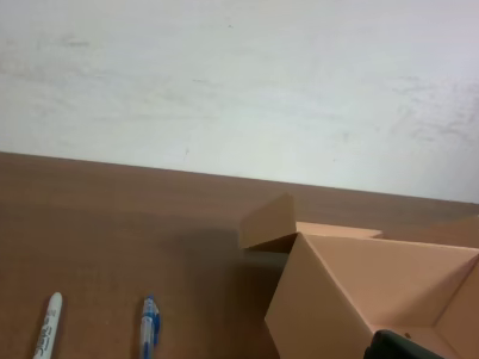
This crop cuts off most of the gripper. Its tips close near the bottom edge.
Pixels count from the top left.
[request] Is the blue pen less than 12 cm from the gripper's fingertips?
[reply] No
